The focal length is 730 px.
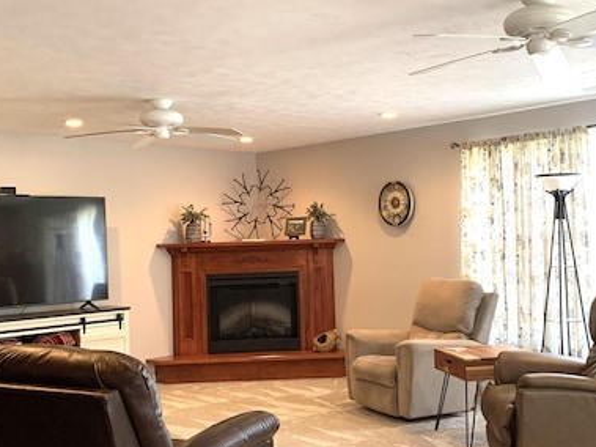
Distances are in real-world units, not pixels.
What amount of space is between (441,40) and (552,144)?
2376mm

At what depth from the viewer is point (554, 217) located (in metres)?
5.62

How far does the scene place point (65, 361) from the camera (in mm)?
2469

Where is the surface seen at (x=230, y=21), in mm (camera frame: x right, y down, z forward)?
(-316, -947, 3436)

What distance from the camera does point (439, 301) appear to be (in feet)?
19.2

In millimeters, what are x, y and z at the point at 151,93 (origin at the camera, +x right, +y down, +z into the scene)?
(-1001, -889, 5037)

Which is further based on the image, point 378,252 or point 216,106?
point 378,252

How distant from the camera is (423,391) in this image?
5.15 metres

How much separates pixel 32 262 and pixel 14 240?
240 millimetres

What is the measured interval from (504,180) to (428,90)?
1.39 m

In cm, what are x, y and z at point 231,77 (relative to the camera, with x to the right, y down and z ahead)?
(-41, -91, 458)

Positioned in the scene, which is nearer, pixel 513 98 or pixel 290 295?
pixel 513 98

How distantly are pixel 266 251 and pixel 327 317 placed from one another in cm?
93

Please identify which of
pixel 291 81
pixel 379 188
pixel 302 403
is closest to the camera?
pixel 291 81

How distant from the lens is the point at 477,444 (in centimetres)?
462

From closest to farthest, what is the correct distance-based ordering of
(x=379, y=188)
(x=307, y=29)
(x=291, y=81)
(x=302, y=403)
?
(x=307, y=29) → (x=291, y=81) → (x=302, y=403) → (x=379, y=188)

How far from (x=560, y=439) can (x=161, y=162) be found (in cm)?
507

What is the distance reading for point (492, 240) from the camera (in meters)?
6.15

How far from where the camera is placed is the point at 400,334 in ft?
19.4

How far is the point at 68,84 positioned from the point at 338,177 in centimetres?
340

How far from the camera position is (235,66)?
4.30 m

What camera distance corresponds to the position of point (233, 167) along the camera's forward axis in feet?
26.7

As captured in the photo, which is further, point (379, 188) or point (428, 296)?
point (379, 188)
